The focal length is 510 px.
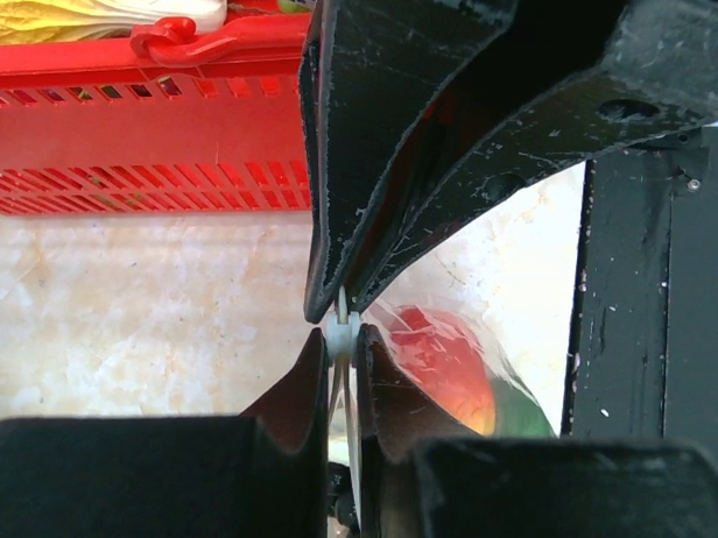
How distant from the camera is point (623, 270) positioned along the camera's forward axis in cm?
39.1

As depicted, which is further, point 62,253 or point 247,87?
point 62,253

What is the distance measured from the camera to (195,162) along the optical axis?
32.3 cm

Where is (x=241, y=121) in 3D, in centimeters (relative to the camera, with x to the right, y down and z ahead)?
(-6.4, -8.0, 27.1)

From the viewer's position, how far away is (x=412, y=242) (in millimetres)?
119

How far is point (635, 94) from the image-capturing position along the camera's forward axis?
0.065m

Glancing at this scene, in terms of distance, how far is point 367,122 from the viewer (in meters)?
0.082

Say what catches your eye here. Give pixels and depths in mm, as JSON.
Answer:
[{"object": "whitish zipper", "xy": [340, 327], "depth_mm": 135}, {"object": "red fruit", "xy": [443, 360], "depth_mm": 259}]

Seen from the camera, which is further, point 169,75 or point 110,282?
point 110,282

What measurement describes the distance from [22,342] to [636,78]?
482mm

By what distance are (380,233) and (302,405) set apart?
0.173 ft

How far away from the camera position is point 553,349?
38.0 centimetres

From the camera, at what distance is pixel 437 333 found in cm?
26.9

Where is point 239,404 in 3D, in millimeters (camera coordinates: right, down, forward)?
(-92, 105, 386)

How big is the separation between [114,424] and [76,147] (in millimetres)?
321

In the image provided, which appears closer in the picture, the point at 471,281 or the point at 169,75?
the point at 169,75

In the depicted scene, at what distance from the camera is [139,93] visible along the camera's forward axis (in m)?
0.250

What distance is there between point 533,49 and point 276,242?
361mm
